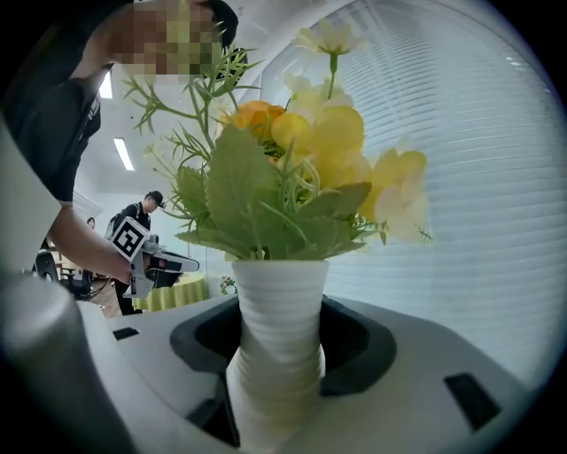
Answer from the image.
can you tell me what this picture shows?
a fisheye view of a gripper around a white ribbed vase of yellow and orange flowers, with people in the background and window blinds on the right.

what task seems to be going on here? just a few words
gripping a vase of flowers

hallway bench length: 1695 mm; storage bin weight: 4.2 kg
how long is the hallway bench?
the hallway bench is 1695 mm long.

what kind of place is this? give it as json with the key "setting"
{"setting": "indoor room with window blinds"}

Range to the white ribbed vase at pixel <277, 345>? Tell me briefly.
2.8 inches or so.

